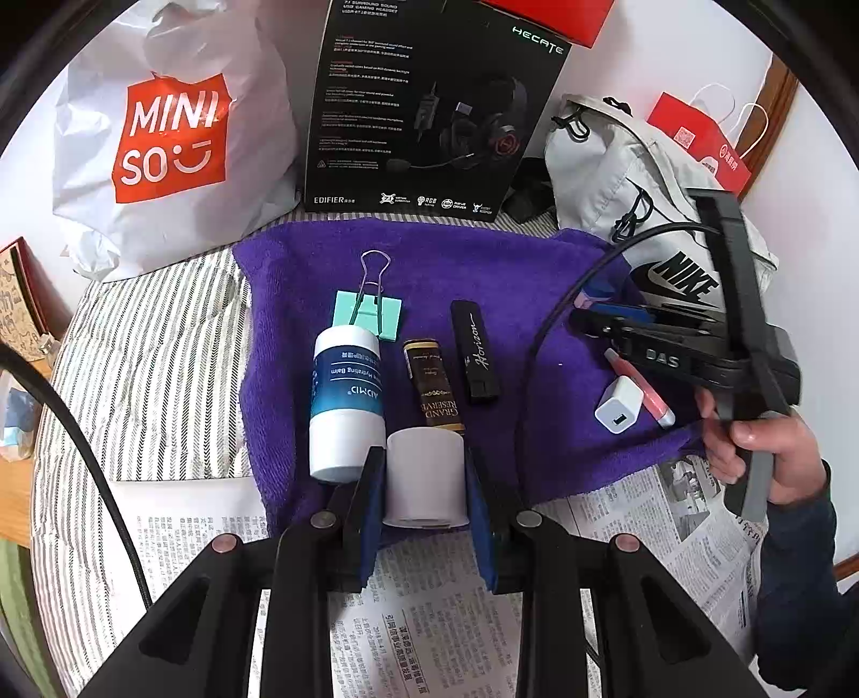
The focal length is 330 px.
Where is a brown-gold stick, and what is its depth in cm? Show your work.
Location: (434, 389)
Opposite edges: (417, 392), (450, 382)
Apparent size = √((450 - 417)² + (392 - 382)²) = 34 px
Physical size ≈ 2.0 cm
Depth = focal length · physical size / apparent size = 330 · 2.0 / 34 = 19.4 cm
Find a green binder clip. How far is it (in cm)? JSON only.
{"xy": [368, 317], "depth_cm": 20.2}
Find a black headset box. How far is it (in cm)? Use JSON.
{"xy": [429, 107], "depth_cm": 21.4}
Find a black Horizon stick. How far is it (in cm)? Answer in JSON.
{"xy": [474, 351], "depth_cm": 20.6}
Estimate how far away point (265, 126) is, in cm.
16.3
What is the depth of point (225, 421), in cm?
16.0
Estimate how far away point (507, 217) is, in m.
0.368
